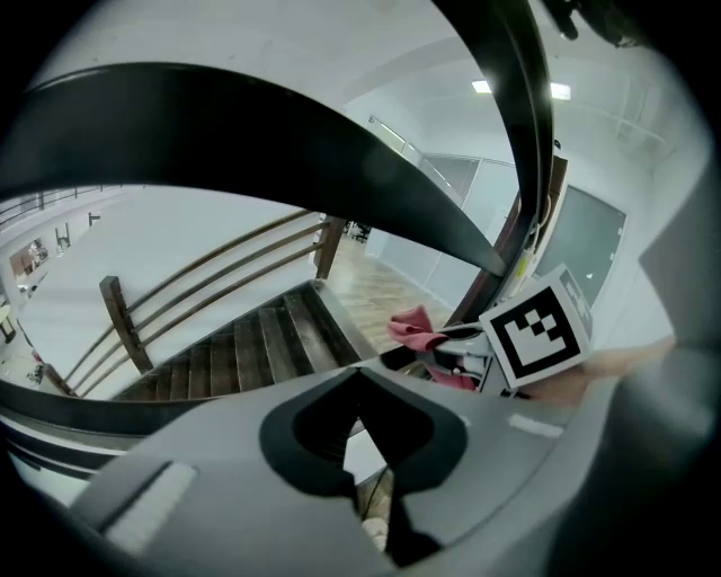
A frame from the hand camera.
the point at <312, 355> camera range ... 38.0 inches.
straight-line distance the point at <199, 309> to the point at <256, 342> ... 21.4 inches.
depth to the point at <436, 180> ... 87.7 inches.
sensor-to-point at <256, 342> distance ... 45.2 inches.
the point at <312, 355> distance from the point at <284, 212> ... 39.7 inches.
